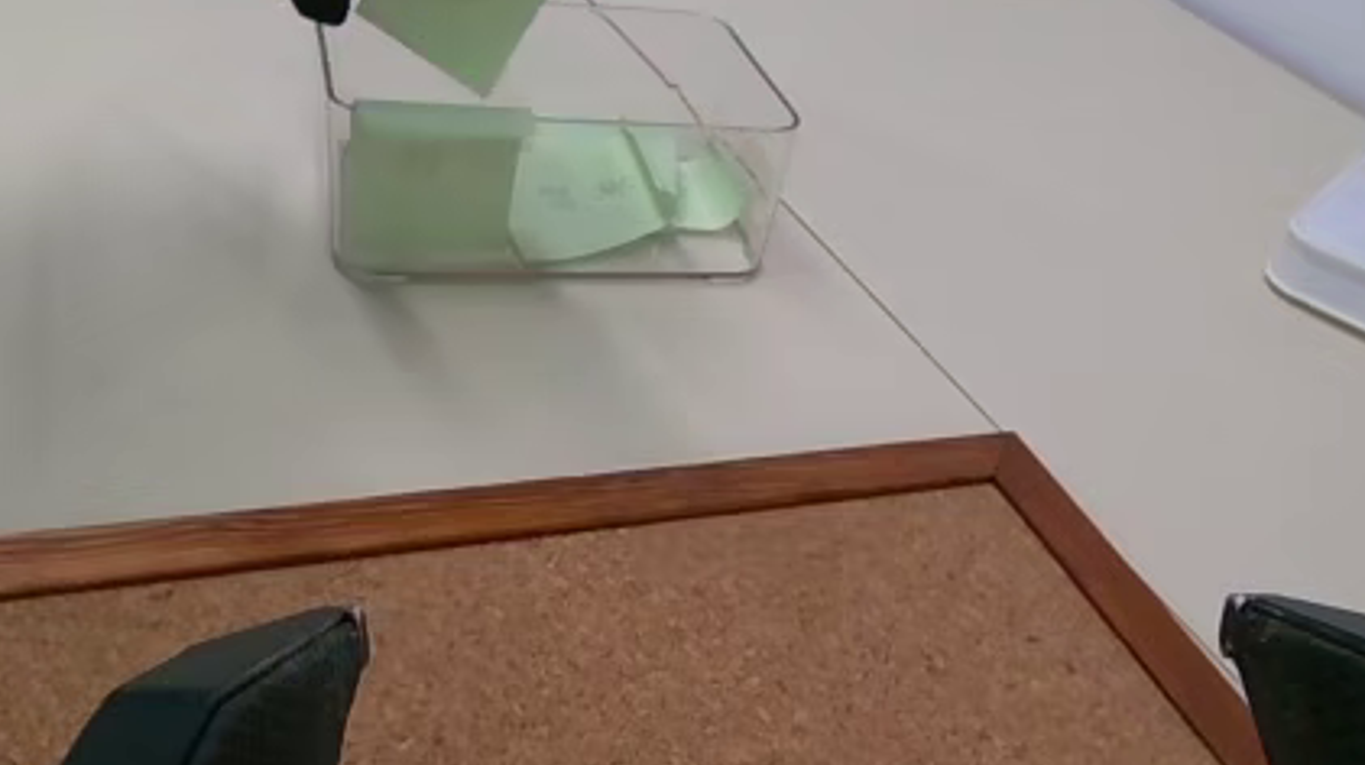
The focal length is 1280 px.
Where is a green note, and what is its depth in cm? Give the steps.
Position in the image: (423, 170)
Edges: (341, 179), (512, 190)
Size in pixels = sqrt((512 - 341)^2 + (190 - 179)^2) = 171 px
Physical size ≈ 5.0 cm
Depth = focal length * physical size / size in pixels = 1280 * 5.0 / 171 = 37.4 cm
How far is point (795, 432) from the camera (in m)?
0.363
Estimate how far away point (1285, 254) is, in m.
0.484
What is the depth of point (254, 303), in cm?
36.8
